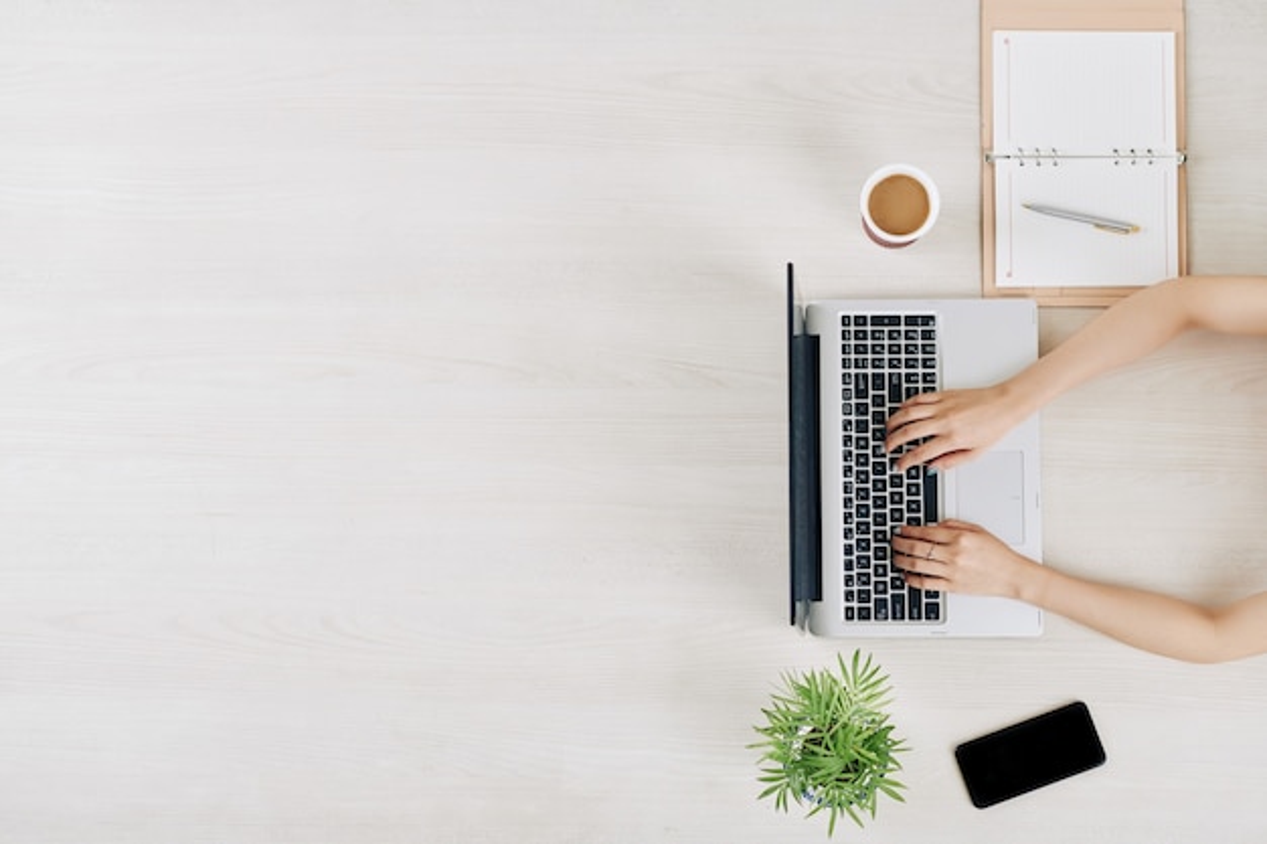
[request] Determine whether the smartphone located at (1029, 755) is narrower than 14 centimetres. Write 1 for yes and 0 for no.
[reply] 1
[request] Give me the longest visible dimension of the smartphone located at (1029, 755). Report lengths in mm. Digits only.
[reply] 155
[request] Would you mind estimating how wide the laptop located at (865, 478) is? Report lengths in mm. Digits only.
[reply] 378
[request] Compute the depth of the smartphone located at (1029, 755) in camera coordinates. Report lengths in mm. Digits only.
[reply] 1702
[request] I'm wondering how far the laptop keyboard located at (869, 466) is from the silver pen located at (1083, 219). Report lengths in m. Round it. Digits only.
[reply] 0.37
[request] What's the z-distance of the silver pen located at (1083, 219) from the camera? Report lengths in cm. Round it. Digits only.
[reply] 173
